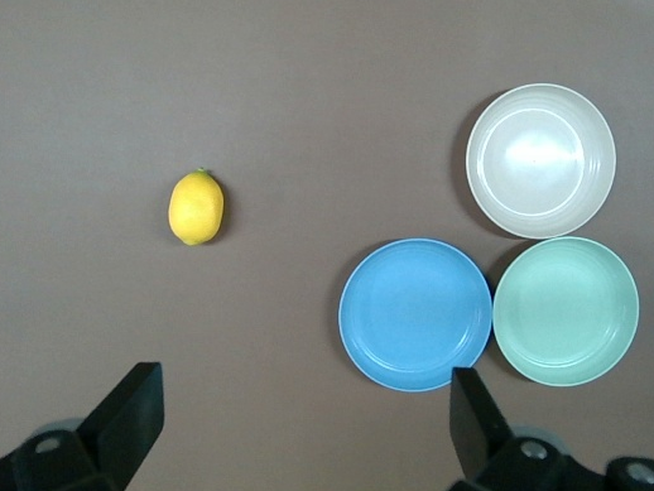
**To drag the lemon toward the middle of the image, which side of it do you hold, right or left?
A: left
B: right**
B

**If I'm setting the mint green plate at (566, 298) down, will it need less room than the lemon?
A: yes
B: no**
B

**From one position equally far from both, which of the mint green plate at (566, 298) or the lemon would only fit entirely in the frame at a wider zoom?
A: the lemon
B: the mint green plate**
B

